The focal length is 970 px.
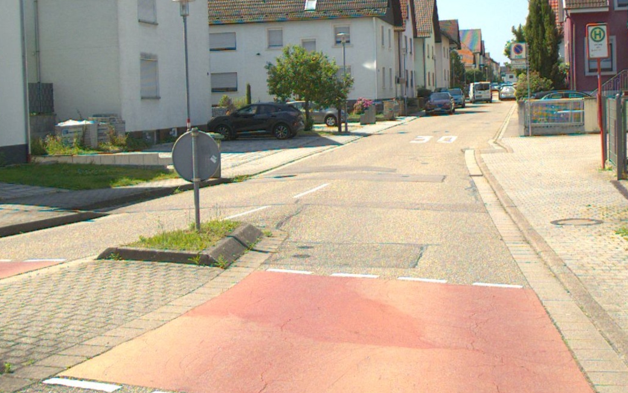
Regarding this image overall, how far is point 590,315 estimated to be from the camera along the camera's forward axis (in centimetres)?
809

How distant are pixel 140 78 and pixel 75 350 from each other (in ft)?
103

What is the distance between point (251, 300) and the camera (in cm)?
865

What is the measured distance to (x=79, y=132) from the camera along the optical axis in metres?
32.9

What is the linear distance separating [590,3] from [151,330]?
41.1 metres

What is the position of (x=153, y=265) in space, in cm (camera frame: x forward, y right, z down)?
(1047, -171, 70)

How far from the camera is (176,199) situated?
19.8m

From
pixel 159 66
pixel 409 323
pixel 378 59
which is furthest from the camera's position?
pixel 378 59

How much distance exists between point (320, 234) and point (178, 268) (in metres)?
3.22

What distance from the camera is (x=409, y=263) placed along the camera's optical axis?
10.8 metres

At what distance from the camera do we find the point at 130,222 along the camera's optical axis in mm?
15580

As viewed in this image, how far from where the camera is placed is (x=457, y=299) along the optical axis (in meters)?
8.82

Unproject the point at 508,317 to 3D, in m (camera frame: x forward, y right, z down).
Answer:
(7.99, 1.58, 0.94)

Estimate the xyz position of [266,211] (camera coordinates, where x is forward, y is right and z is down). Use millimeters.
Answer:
(15732, -763, 230)

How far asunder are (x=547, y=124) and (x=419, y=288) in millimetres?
29991

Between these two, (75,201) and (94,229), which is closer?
(94,229)

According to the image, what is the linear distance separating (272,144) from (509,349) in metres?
32.3

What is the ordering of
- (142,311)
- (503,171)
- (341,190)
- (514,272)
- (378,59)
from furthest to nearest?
(378,59) → (503,171) → (341,190) → (514,272) → (142,311)

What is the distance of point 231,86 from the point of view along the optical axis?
6952 centimetres

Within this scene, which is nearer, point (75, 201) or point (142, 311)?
point (142, 311)

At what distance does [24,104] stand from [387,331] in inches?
919

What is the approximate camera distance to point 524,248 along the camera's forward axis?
38.9 ft

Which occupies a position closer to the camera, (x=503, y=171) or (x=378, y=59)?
(x=503, y=171)
